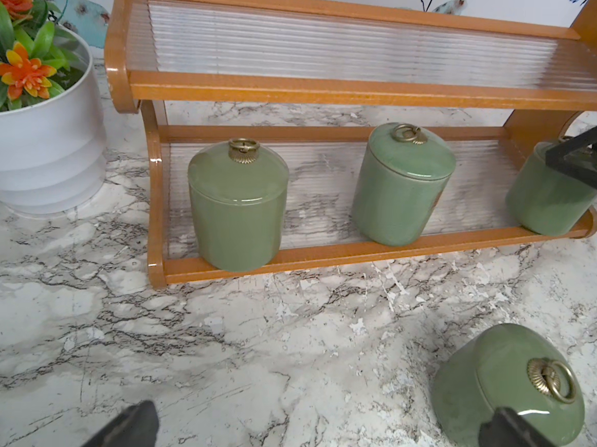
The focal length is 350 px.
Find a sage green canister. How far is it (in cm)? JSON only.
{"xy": [508, 368], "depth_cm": 22.6}
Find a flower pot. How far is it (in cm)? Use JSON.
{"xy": [28, 152], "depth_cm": 25.5}
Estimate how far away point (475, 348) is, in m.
0.245
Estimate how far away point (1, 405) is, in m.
0.232
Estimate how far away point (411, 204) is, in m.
0.298
